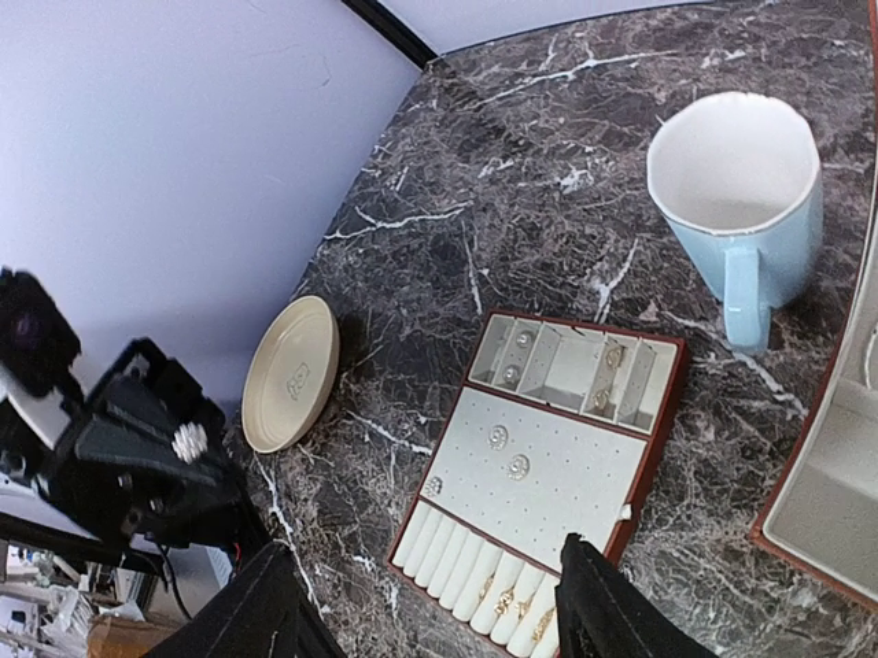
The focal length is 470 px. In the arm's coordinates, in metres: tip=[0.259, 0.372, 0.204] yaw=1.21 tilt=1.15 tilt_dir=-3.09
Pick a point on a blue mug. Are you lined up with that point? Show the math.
Blue mug: pixel (733, 163)
Going straight down, the gripper lands at: (661, 558)
Offset right in the image ≈ 0.105 m
Offset up in the image ≈ 0.167 m
Image right, in the arm's axes = (cos(yaw), sin(yaw)) = (cos(1.21), sin(1.21)) = (0.353, 0.936)
Image up, in the arm's axes = (-sin(yaw), cos(yaw)) = (-0.936, 0.353)
Move = offset right × image right + offset up × image up = 0.105 × (0.353, 0.936) + 0.167 × (-0.936, 0.353) = (-0.119, 0.157) m
Target = tip + move = (0.259, 0.372) + (-0.119, 0.157) = (0.140, 0.529) m
Length of the move = √((-0.119)² + 0.157²) = 0.197 m
Lined up (within 0.02 m)? 0.197 ≥ 0.02, so no
